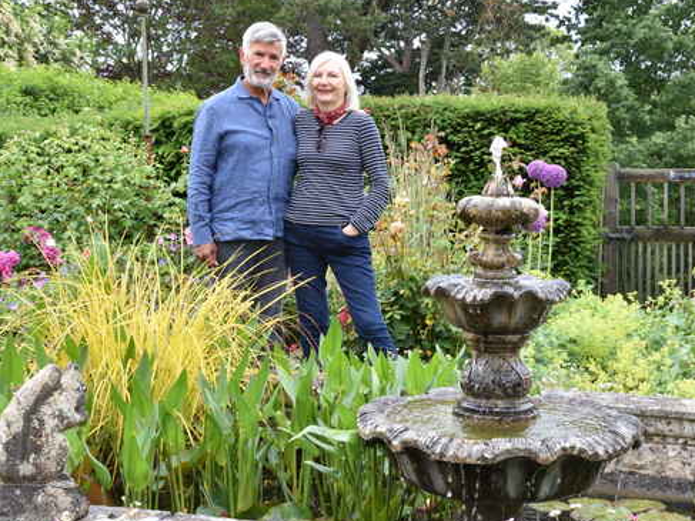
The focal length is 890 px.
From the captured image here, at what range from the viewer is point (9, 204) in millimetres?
6717

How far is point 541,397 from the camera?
110 inches

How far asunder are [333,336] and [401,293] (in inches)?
89.2

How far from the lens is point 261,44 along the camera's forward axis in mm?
3655

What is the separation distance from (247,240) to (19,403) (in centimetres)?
204

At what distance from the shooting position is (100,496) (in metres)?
2.45

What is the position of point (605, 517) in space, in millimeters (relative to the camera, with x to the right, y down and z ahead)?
(798, 793, 2776)

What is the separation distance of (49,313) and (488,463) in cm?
201

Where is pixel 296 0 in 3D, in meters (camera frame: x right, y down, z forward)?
(-1.00, -5.06, 17.12)

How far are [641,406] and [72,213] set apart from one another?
4576 mm

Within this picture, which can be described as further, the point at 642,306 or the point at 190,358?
the point at 642,306

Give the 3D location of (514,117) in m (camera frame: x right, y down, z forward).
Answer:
(1.52, -1.30, 8.01)

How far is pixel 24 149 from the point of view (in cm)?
734

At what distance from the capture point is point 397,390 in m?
2.89

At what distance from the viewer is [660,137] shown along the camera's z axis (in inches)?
635

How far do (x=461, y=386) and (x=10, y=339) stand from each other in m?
1.32

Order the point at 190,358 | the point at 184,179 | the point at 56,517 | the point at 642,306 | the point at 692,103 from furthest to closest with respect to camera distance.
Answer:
the point at 692,103
the point at 642,306
the point at 184,179
the point at 190,358
the point at 56,517

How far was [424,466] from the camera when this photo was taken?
7.32 ft

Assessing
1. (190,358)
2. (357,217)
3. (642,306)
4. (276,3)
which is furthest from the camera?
(276,3)

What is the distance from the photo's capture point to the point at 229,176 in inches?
148

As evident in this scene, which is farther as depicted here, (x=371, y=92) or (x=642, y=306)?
(x=371, y=92)

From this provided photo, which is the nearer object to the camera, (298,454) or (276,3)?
(298,454)

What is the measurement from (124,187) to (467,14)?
47.2 ft
